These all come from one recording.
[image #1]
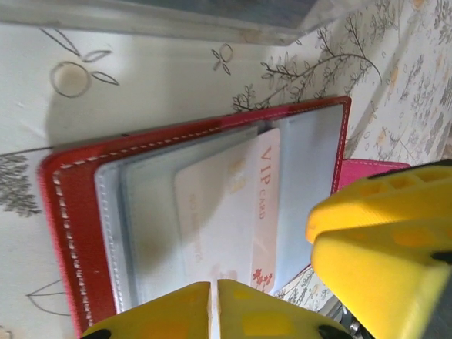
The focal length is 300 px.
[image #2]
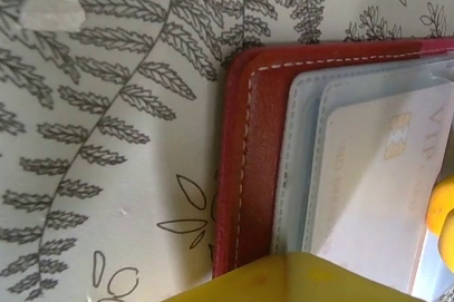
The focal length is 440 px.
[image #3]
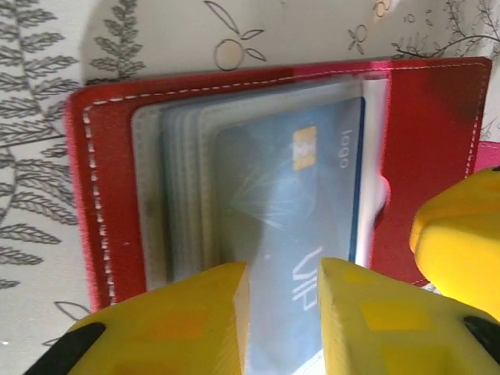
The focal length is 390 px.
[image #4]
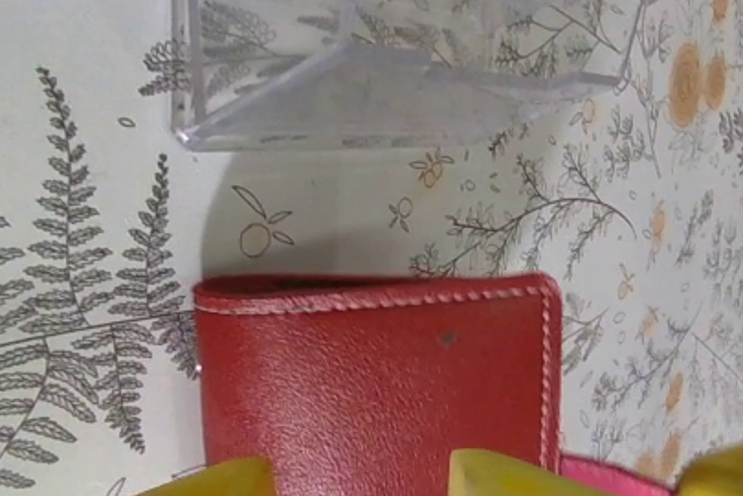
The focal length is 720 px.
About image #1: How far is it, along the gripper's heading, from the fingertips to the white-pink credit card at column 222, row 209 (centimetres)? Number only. 2.8
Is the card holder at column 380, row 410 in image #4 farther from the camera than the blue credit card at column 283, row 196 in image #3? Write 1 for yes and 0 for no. 1
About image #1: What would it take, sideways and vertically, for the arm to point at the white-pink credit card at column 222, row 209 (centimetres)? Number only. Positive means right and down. 0.3, -1.5
